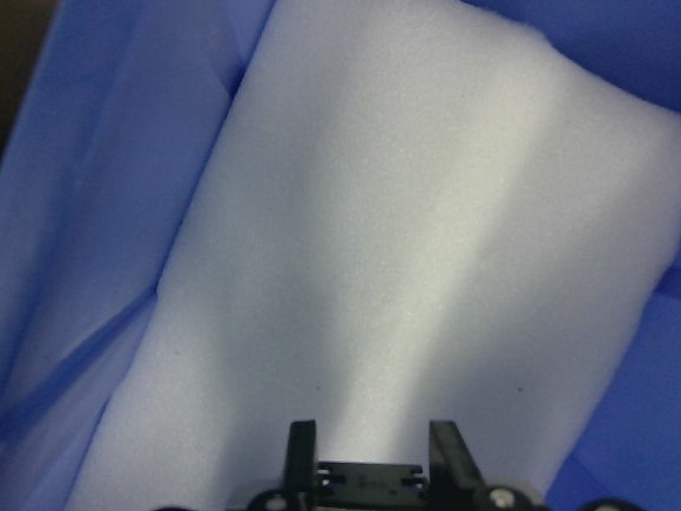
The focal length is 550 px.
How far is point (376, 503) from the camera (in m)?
0.14
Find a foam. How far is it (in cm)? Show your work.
Position in the image: (432, 224)
Edges: (179, 232), (593, 406)
Size in pixels = √((593 - 179)² + (406 - 232)²) = 449 px
Physical size ≈ 17.1 cm
Distance = focal length × physical size / size in pixels = 550 × 17.1 / 449 = 20.9 cm
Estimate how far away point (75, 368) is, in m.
0.12
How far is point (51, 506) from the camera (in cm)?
17.1
